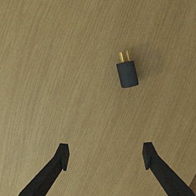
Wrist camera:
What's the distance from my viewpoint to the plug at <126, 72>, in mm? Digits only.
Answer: 310
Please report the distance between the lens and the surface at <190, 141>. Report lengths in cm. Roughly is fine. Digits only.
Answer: 38
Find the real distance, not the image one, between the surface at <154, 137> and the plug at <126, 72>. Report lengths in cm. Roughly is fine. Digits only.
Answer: 15
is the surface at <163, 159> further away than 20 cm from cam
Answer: Yes.
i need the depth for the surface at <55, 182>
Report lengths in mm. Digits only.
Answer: 362
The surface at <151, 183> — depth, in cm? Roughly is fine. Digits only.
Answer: 39
